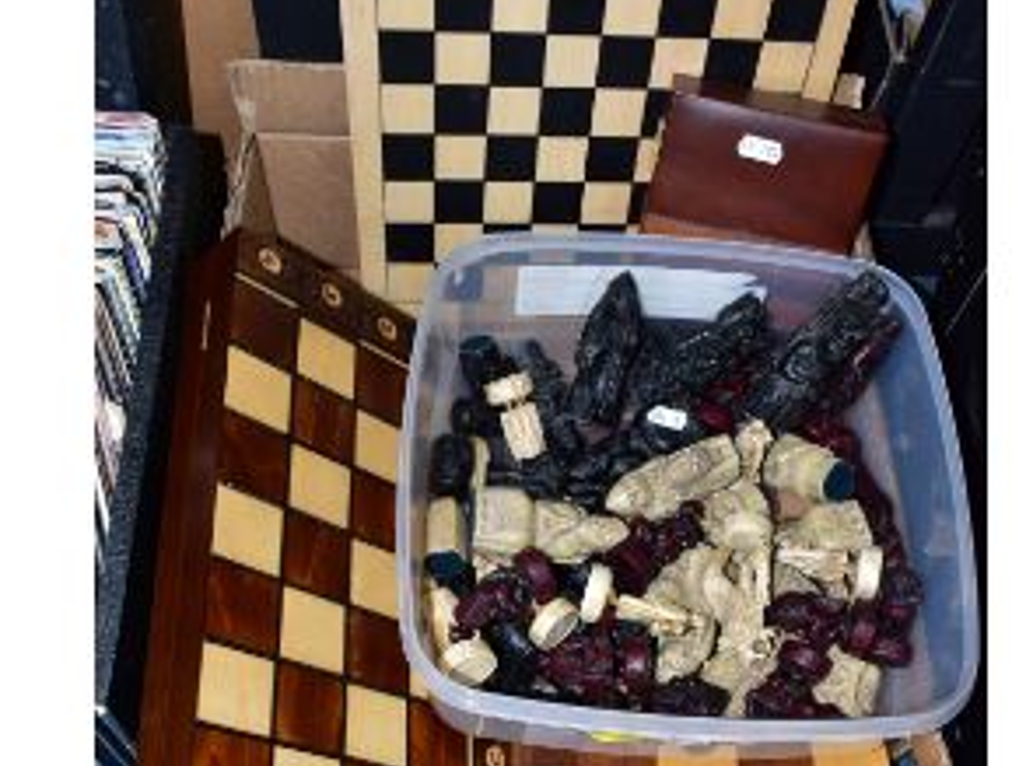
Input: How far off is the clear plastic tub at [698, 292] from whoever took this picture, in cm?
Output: about 101.1 cm
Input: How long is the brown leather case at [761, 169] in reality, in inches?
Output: about 4.4 in
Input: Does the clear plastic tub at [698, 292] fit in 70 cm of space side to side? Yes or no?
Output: yes
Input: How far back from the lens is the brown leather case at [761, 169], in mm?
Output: about 980 mm
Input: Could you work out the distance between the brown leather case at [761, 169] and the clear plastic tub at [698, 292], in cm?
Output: about 7.2 cm
